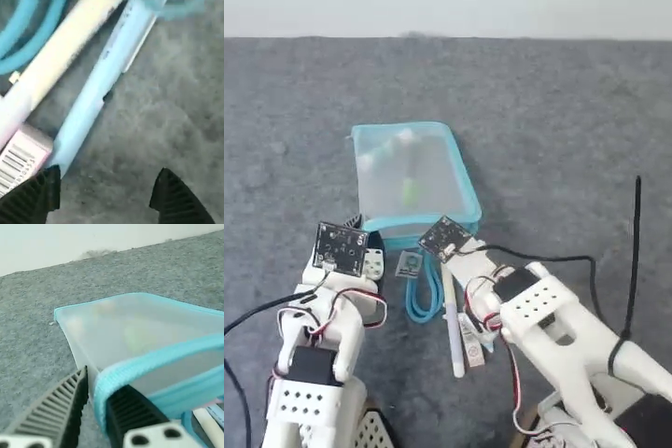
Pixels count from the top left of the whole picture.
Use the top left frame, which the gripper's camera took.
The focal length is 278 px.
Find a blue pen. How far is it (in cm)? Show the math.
Location: (94, 86)
Endpoints: (58, 165), (144, 6)
Apparent size = sqrt((144 - 58)**2 + (165 - 6)**2) = 181 px
True size ~ 7.2 cm
Distance from the camera = focal length * true size / apparent size = 278 * 7.2 / 181 = 11.1 cm
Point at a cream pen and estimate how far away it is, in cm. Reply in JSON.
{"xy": [23, 93], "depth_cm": 10.8}
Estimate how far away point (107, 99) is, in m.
0.120
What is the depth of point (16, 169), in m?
0.111
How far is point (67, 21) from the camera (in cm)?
10.4
